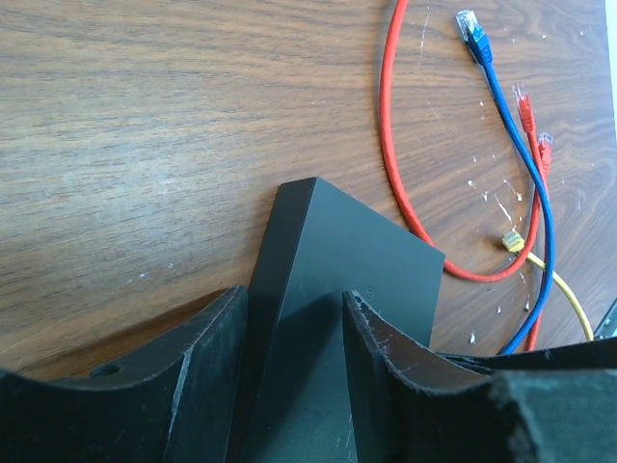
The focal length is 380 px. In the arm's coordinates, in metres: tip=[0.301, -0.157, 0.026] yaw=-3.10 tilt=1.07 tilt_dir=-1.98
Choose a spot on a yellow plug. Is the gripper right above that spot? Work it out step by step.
Yellow plug: at (513, 240)
Going straight down, the gripper lands at: (293, 296)
Gap right in the image ≈ 0.229 m
Gap up in the image ≈ 0.030 m
Image right, in the arm's axes = (cos(yaw), sin(yaw)) = (cos(-3.10), sin(-3.10)) = (-0.999, -0.042)
Image up, in the arm's axes = (-sin(yaw), cos(yaw)) = (0.042, -0.999)
Move = gap right × image right + gap up × image up = 0.229 × (-0.999, -0.042) + 0.030 × (0.042, -0.999) = (-0.228, -0.040) m
New position = tip + move = (0.301, -0.157) + (-0.228, -0.040) = (0.073, -0.197) m
Length of the move = √((-0.228)² + (-0.040)²) = 0.231 m
Lined up (within 0.02 m)? 0.231 ≥ 0.02, so no
